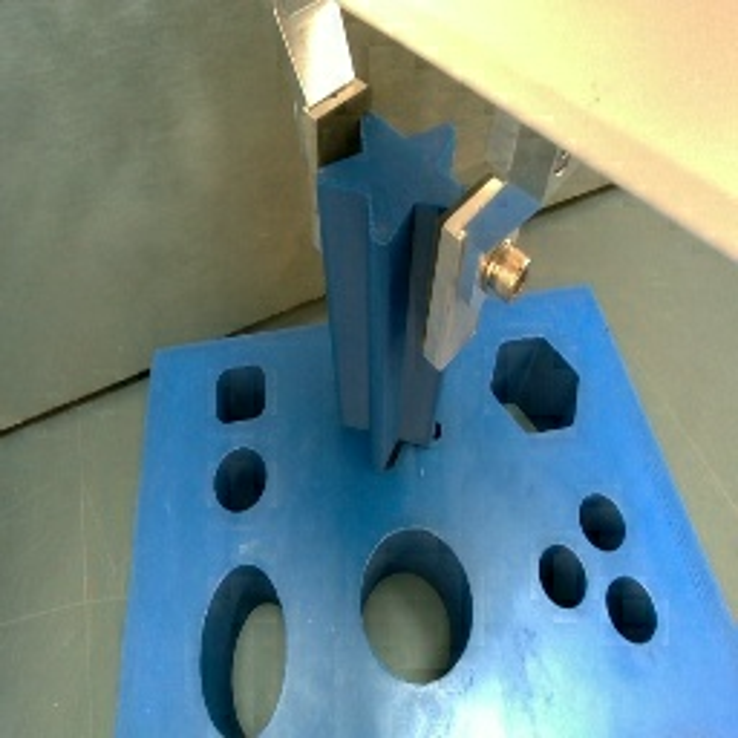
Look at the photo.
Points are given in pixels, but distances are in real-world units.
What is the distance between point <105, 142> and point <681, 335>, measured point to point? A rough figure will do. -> 36 cm
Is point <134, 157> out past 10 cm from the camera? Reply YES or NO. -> YES
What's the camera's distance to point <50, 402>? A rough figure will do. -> 26 cm
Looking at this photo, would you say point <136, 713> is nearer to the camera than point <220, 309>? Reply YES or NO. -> YES
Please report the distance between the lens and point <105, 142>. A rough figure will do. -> 24 cm
